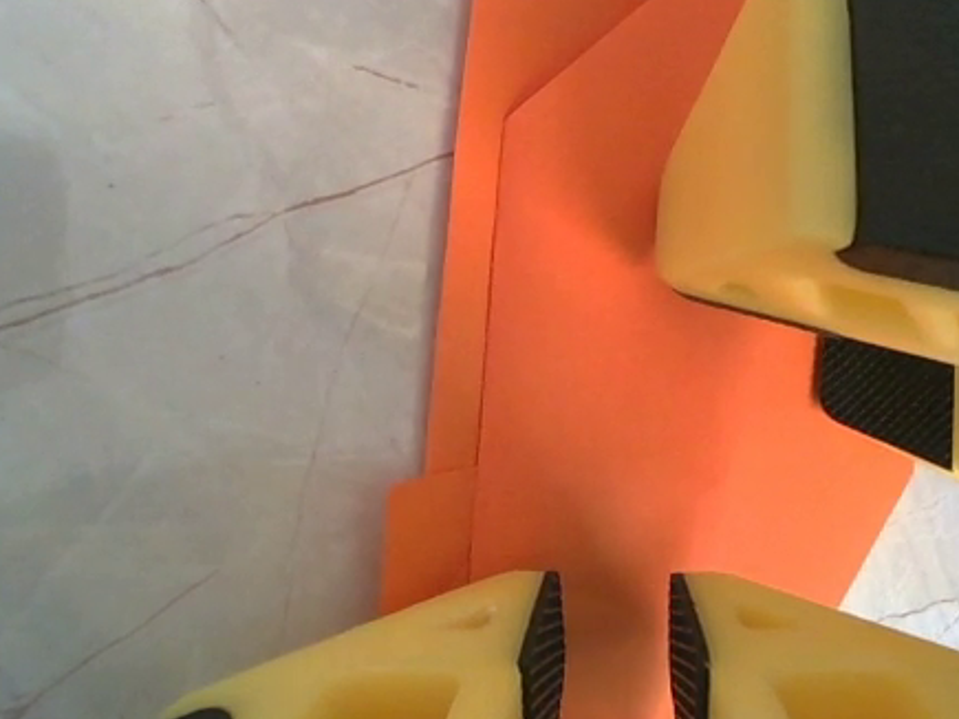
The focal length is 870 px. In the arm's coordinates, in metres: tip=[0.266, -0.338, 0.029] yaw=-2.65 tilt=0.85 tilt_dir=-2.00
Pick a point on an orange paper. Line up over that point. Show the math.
Orange paper: pixel (627, 433)
Spot straight below the gripper: (550, 590)
Offset right in the image ≈ 0.011 m
Offset up in the image ≈ 0.017 m
Image right, in the arm's axes = (cos(yaw), sin(yaw)) = (cos(-2.65), sin(-2.65)) = (-0.882, -0.472)
Image up, in the arm's axes = (-sin(yaw), cos(yaw)) = (0.472, -0.882)
Move = offset right · image right + offset up · image up = 0.011 · (-0.882, -0.472) + 0.017 · (0.472, -0.882) = (-0.002, -0.020) m
New position = tip + move = (0.266, -0.338) + (-0.002, -0.020) = (0.264, -0.358) m
Length of the move = √((-0.002)² + (-0.020)²) = 0.02010 m
Already lined up (within 0.02 m)? 0.02010 ≥ 0.02, so no
